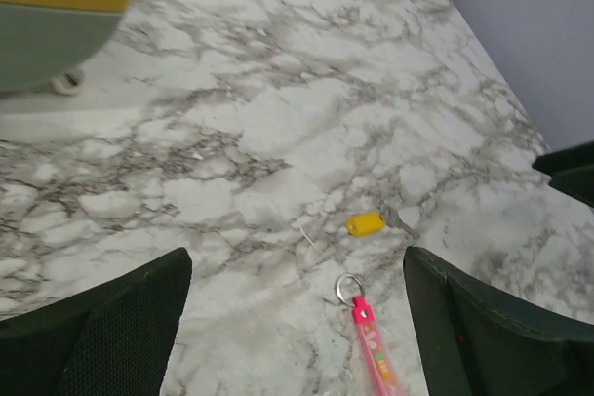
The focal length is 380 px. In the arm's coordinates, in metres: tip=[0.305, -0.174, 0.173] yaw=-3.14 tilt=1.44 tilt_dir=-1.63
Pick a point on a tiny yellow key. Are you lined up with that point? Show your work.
Tiny yellow key: at (369, 222)
Where the gripper would land if lowered vertically: (202, 340)
Offset right in the image ≈ 0.149 m
Offset up in the image ≈ 0.130 m
Image right, in the arm's axes = (cos(yaw), sin(yaw)) = (cos(-3.14), sin(-3.14)) = (-1.000, -0.002)
Image up, in the arm's axes = (-sin(yaw), cos(yaw)) = (0.002, -1.000)
Move = offset right × image right + offset up × image up = 0.149 × (-1.000, -0.002) + 0.130 × (0.002, -1.000) = (-0.149, -0.130) m
New position = tip + move = (0.305, -0.174) + (-0.149, -0.130) = (0.156, -0.304) m
Distance to move = √((-0.149)² + (-0.130)²) = 0.198 m
Lined up (within 0.02 m)? 0.198 ≥ 0.02, so no
